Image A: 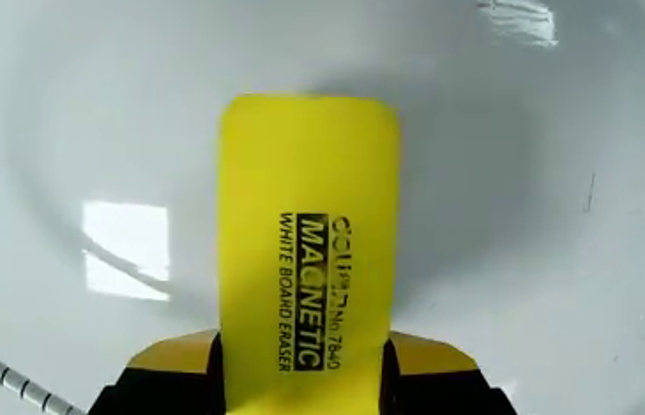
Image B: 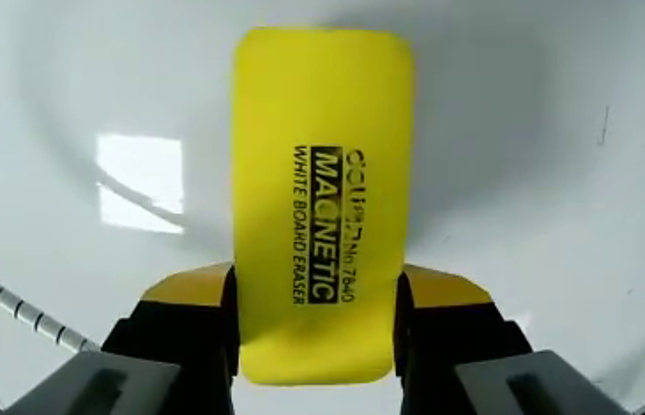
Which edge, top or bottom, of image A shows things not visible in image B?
top
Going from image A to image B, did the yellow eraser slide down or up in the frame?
up
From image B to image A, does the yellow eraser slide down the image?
yes
